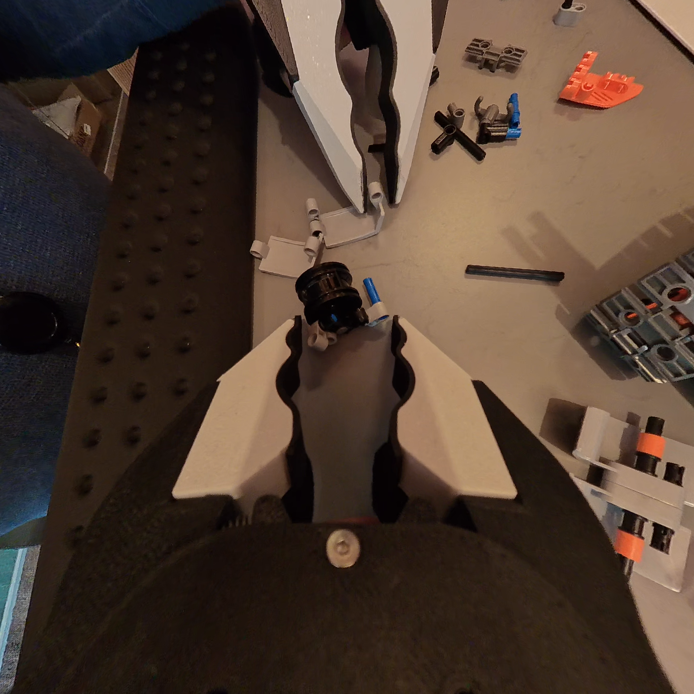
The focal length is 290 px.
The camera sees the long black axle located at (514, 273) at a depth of 15cm.
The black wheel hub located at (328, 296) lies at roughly 14cm from the camera.
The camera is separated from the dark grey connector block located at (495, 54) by 19cm.
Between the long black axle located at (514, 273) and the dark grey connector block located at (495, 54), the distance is 16cm.
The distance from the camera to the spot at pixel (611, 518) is 12cm.
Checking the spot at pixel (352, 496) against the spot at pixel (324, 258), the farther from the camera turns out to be the spot at pixel (324, 258).
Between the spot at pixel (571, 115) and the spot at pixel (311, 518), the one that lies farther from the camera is the spot at pixel (571, 115).
